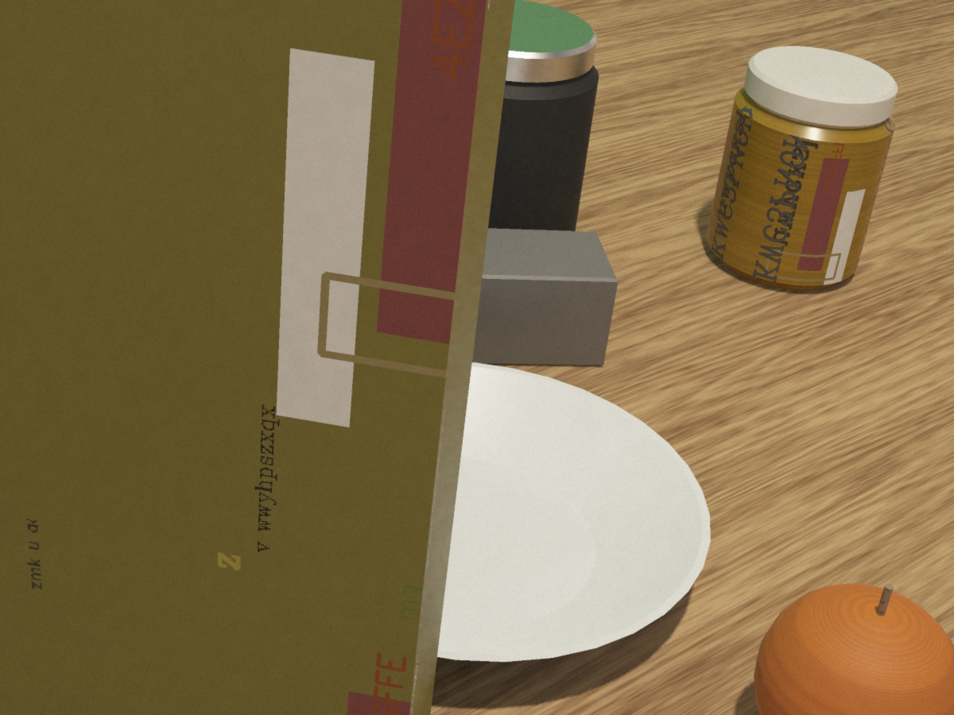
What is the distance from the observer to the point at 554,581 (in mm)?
508

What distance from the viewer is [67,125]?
290 millimetres

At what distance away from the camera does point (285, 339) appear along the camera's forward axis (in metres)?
0.308

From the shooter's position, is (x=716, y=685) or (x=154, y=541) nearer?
(x=154, y=541)

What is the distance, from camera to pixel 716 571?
528mm

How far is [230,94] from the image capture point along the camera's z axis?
11.07 inches

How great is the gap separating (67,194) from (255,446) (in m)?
0.067

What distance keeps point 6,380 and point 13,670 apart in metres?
0.087

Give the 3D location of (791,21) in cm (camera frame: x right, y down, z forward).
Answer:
(23.3, -24.8, 108.9)

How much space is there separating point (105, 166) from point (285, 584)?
0.351 feet

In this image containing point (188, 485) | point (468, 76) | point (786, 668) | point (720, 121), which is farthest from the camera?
point (720, 121)

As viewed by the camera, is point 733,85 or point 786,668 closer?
point 786,668

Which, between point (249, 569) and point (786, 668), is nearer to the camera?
point (249, 569)

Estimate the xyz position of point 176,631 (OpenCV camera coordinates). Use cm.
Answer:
(-7.2, 6.6, 35.4)

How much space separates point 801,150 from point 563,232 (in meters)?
0.122

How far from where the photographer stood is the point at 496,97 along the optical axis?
0.317 meters

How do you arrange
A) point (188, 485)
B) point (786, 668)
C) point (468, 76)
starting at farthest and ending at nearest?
point (786, 668)
point (188, 485)
point (468, 76)

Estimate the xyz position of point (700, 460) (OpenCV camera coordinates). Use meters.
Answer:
(0.089, 0.041, 0.587)

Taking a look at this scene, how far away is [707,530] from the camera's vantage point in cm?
50.8

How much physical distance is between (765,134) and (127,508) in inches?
16.99

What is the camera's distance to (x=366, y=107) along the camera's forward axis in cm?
27.9

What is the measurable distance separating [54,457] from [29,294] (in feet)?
0.137

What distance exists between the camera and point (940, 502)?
22.82 inches
